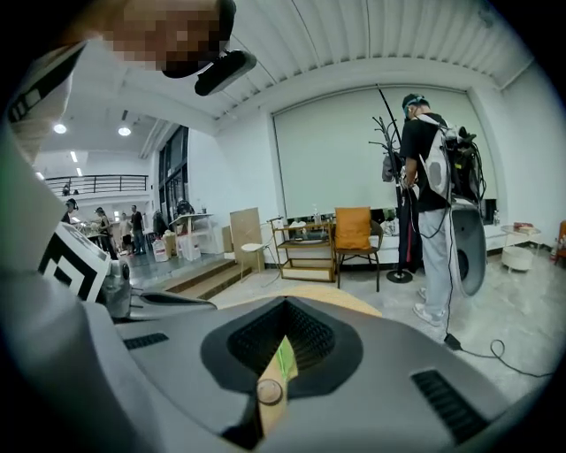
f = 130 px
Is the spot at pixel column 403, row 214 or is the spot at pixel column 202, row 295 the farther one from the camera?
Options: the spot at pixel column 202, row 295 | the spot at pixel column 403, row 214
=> the spot at pixel column 202, row 295
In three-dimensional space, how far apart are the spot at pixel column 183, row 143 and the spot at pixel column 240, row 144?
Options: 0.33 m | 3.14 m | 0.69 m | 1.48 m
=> 3.14 m
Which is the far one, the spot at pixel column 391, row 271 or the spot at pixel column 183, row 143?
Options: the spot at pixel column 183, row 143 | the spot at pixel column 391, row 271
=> the spot at pixel column 183, row 143
